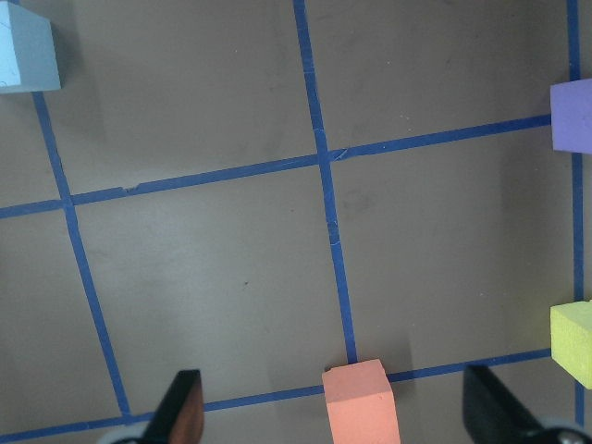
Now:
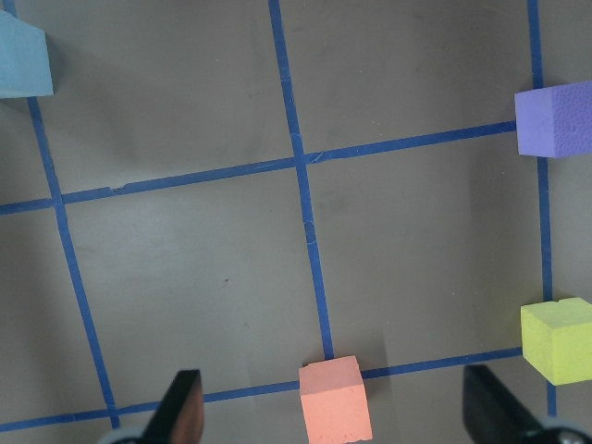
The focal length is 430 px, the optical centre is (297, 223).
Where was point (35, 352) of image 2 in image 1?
[46, 360]
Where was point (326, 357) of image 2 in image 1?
[349, 361]
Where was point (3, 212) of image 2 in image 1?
[9, 214]
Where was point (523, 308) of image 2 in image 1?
[552, 309]
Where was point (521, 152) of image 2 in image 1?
[555, 147]
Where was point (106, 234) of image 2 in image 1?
[119, 236]
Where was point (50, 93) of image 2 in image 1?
[57, 88]
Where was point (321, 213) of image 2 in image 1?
[345, 212]
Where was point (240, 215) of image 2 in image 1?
[261, 216]
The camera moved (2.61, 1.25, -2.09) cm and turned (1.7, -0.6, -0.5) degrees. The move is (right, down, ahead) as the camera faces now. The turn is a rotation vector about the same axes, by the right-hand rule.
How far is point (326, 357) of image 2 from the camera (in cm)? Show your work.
Match in image 1: (349, 361)
Lens distortion: small
Corrected for the turn = (349, 361) rotated by (-1.7, 0.6, 0.5) degrees = (353, 376)
Shift in x = 353 - 326 = 27 px
Pixels from centre = 353 - 297 = 56 px
Depth = (focal length · move right - pixels from centre · move ahead) / shift = (430 · 2.61 - 56 · (-2.09)) / 27 = (1122.3 - (-117.04)) / 27 = 1239.34 / 27 = 45.9 cm
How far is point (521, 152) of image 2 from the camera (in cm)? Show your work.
Match in image 1: (555, 147)
Lens distortion: small
Corrected for the turn = (555, 147) rotated by (-1.7, 0.6, 0.5) degrees = (561, 162)
Shift in x = 561 - 521 = 40 px
Pixels from centre = 561 - 297 = 264 px
Depth = (focal length · move right - pixels from centre · move ahead) / shift = (430 · 2.61 - 264 · (-2.09)) / 40 = (1122.3 - (-551.76)) / 40 = 1674.06 / 40 = 41.9 cm
